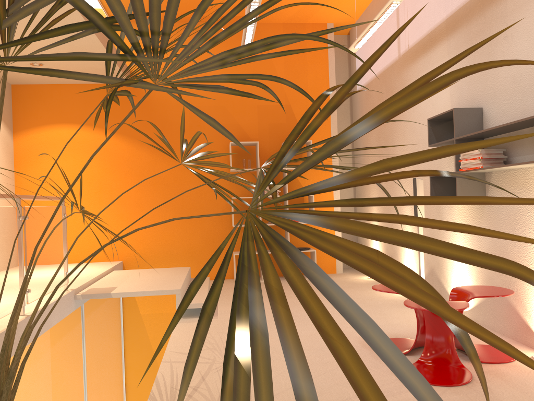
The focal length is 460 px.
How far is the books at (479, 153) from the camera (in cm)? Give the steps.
Edges: (460, 155), (505, 150)
True span ≈ 35.5 cm
Span in the image = √((505 - 460)² + (155 - 150)²) = 45 px
Depth = focal length × true span / span in the image = 460 × 35.5 / 45 = 362.9 cm
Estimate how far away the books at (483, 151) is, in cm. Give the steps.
Edges: (461, 153), (506, 150)
True span ≈ 34.9 cm
Span in the image = √((506 - 461)² + (153 - 150)²) = 45 px
Depth = focal length × true span / span in the image = 460 × 34.9 / 45 = 356.8 cm
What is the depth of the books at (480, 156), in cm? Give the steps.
Edges: (459, 157), (505, 155)
True span ≈ 35.5 cm
Span in the image = √((505 - 459)² + (157 - 155)²) = 46 px
Depth = focal length × true span / span in the image = 460 × 35.5 / 46 = 355.0 cm
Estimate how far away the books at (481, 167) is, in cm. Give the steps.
Edges: (459, 170), (503, 164)
True span ≈ 35.1 cm
Span in the image = √((503 - 459)² + (170 - 164)²) = 44 px
Depth = focal length × true span / span in the image = 460 × 35.1 / 44 = 367.0 cm
